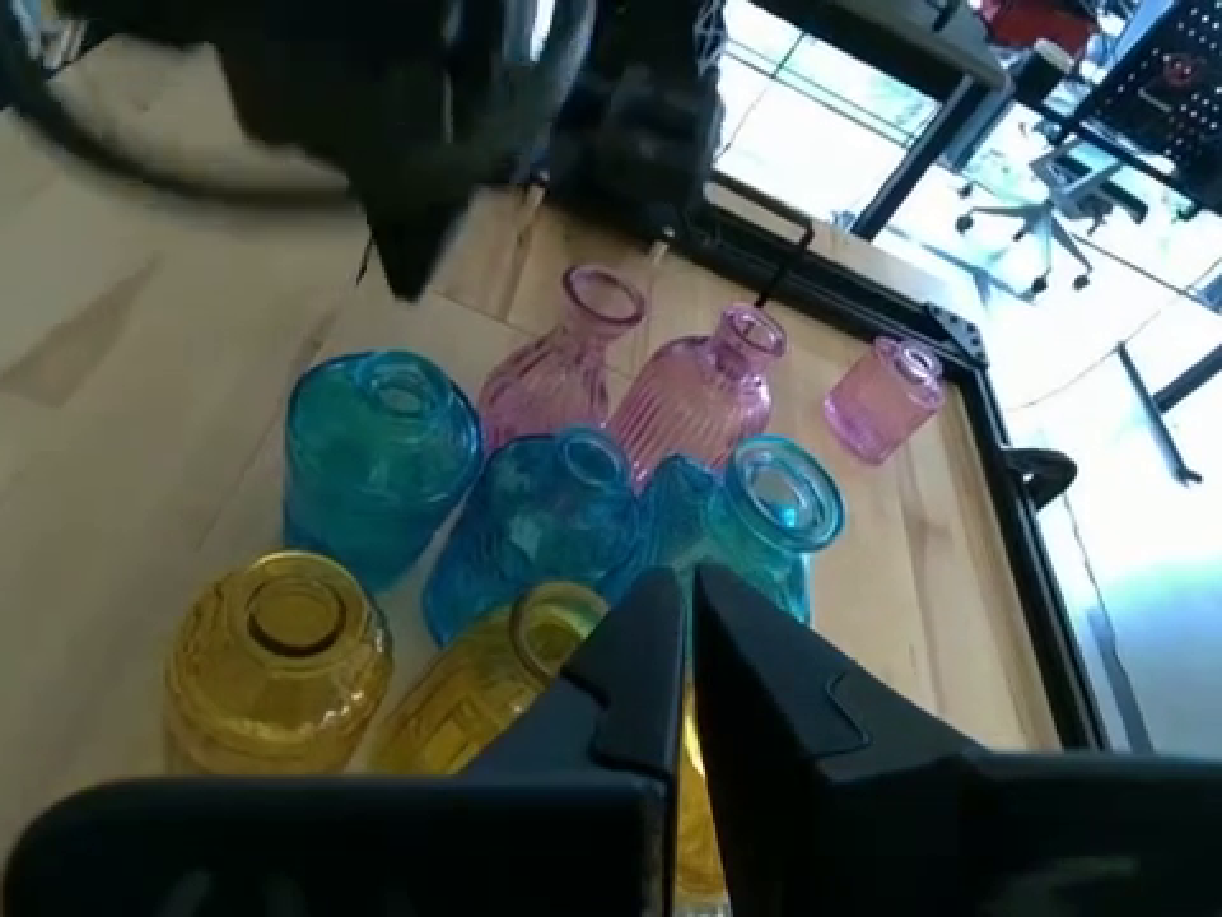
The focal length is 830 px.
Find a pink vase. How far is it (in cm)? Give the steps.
Location: (543, 396)
Endpoints: (527, 344), (607, 403)
Span in the image = sqrt((607 - 527)^2 + (403 - 344)^2) = 99 px
Real span: about 4.5 cm
Distance from the camera = focal length * real span / span in the image = 830 * 4.5 / 99 = 37.7 cm
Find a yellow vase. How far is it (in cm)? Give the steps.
Location: (281, 650)
Endpoints: (169, 663), (390, 663)
Span in the image = 390 - 169 = 221 px
Real span: about 5.8 cm
Distance from the camera = focal length * real span / span in the image = 830 * 5.8 / 221 = 21.8 cm
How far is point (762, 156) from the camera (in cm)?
304.5
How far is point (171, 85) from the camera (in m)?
0.560
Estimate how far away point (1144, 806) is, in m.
0.035
